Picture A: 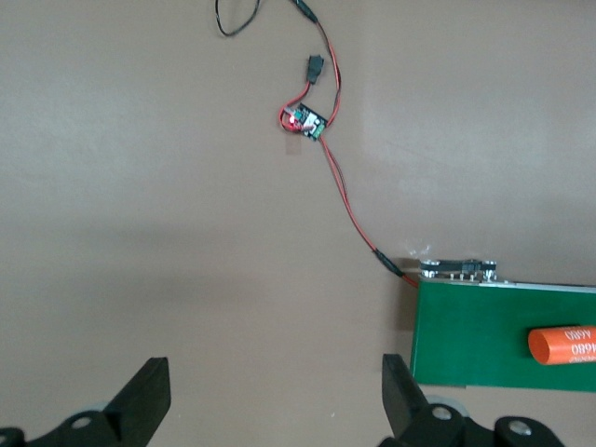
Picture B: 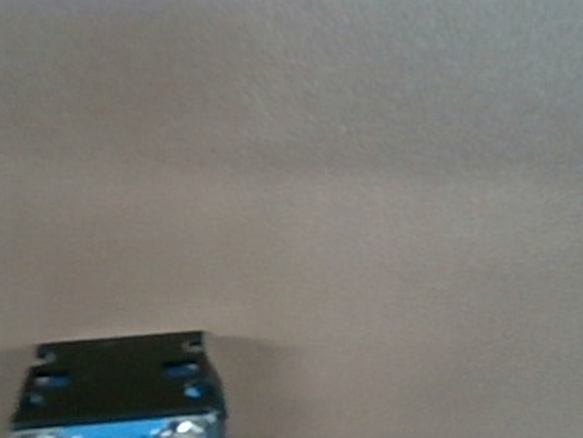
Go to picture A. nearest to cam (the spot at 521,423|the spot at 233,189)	the spot at 521,423
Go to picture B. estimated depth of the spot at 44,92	11.9 centimetres
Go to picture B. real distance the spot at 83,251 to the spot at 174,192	2.0 centimetres
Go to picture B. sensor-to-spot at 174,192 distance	12.8 centimetres
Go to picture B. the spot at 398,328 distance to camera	14.5 centimetres
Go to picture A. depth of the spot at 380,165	54.3 centimetres
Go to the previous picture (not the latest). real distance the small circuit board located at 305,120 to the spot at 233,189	14.8 centimetres
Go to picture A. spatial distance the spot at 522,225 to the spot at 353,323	30.5 centimetres
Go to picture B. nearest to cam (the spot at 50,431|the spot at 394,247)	the spot at 50,431
